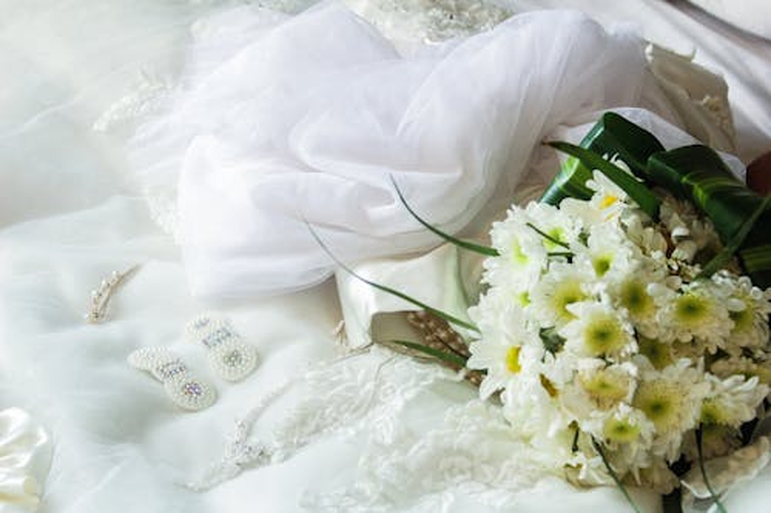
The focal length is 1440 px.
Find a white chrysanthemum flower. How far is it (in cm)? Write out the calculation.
Location: (501, 345)
Edges: (495, 295), (503, 388)
Size in pixels = √((503 - 495)² + (388 - 295)²) = 93 px
Actual size ≈ 4.9 cm
Depth = focal length × actual size / size in pixels = 1440 × 4.9 / 93 = 75.9 cm
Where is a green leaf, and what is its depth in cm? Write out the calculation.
Location: (392, 290)
Edges: (306, 225), (478, 331)
Size in pixels = √((478 - 306)² + (331 - 225)²) = 202 px
Actual size ≈ 11.0 cm
Depth = focal length × actual size / size in pixels = 1440 × 11.0 / 202 = 78.4 cm
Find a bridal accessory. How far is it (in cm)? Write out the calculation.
Location: (175, 378)
Edges: (136, 350), (212, 404)
Size in pixels = √((212 - 136)² + (404 - 350)²) = 93 px
Actual size ≈ 5.5 cm
Depth = focal length × actual size / size in pixels = 1440 × 5.5 / 93 = 85.2 cm
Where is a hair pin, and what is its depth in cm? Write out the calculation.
Location: (107, 295)
Edges: (87, 321), (138, 264)
Size in pixels = √((138 - 87)² + (321 - 264)²) = 76 px
Actual size ≈ 4.9 cm
Depth = focal length × actual size / size in pixels = 1440 × 4.9 / 76 = 92.8 cm
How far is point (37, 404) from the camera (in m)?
0.81
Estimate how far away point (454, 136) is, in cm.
85.3
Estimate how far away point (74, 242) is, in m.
0.97
